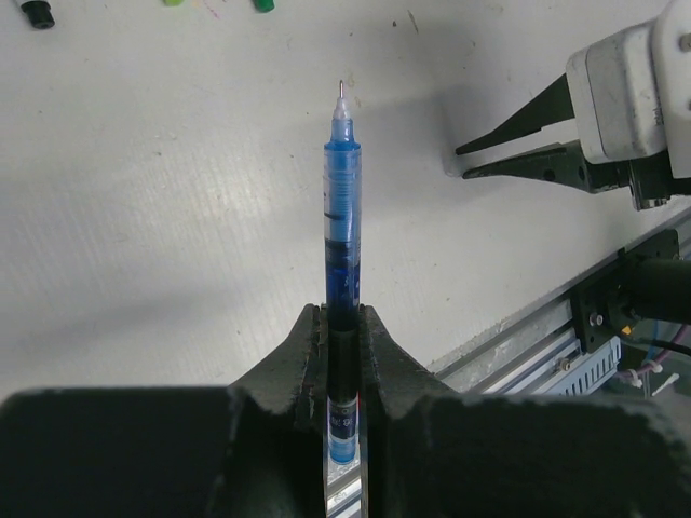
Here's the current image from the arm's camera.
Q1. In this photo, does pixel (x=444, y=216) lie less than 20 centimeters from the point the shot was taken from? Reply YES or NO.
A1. NO

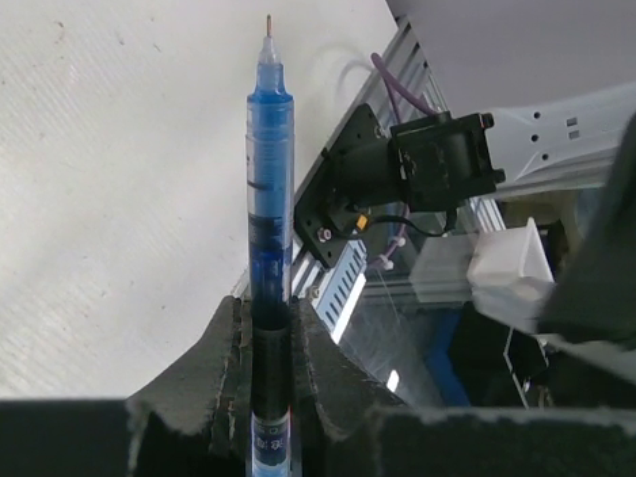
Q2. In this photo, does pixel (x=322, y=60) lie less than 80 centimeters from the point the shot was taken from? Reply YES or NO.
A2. YES

